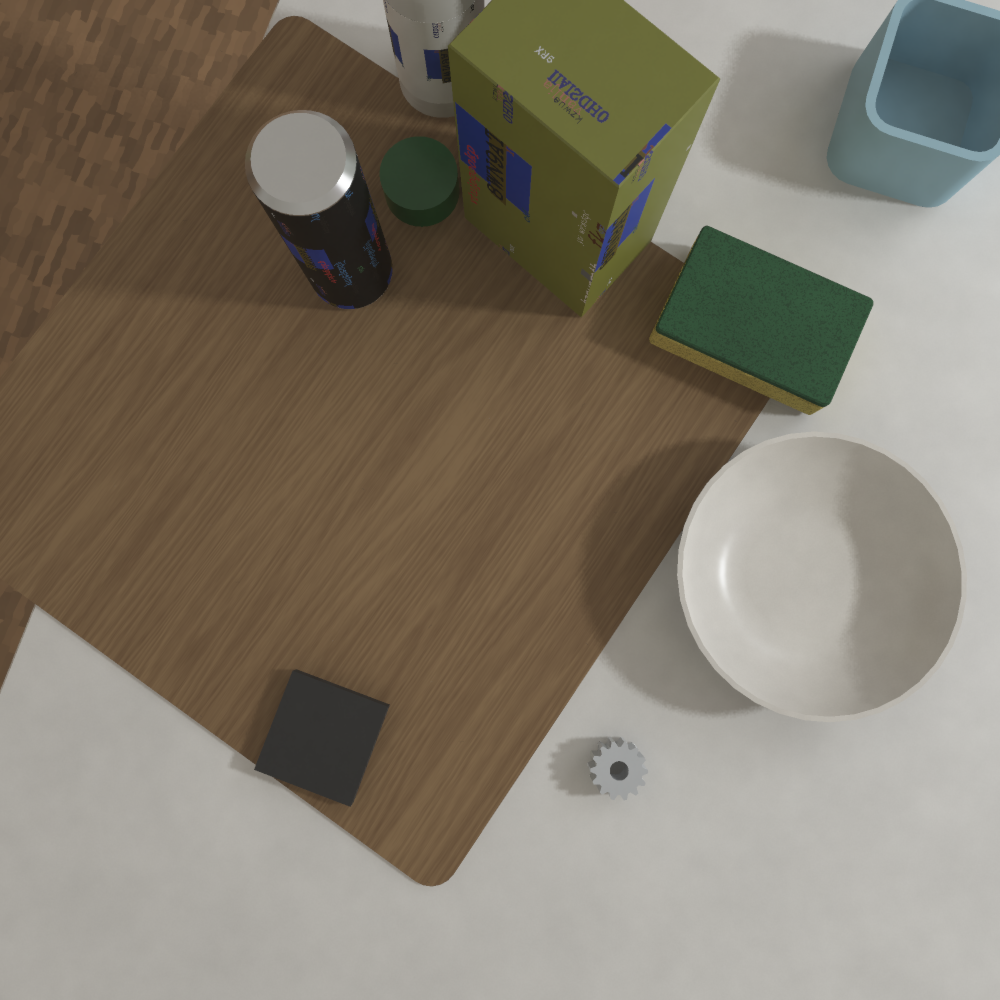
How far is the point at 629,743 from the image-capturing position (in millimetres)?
472

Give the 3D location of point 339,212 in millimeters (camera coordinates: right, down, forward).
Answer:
(-78, -139, 383)

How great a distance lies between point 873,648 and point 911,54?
0.38 metres

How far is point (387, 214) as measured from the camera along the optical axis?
509 millimetres

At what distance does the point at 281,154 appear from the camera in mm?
372

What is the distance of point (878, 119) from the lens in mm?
459

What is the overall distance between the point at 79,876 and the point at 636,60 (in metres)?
0.53

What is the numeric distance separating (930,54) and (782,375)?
0.790 feet

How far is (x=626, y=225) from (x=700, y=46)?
209mm

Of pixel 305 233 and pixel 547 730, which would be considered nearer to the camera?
pixel 305 233

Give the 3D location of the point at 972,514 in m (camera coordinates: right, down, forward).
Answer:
(0.292, 0.009, 0.488)

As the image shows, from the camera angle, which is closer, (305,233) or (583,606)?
(305,233)

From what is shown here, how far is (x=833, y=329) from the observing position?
1.545 feet

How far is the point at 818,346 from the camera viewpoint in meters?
0.47

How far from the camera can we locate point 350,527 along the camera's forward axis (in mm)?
486

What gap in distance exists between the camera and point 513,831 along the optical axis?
0.47 metres

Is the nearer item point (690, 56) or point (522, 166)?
point (690, 56)

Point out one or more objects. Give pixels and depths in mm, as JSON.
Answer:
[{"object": "cylinder", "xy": [420, 181], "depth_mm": 488}, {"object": "sponge", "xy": [761, 321], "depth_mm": 471}]
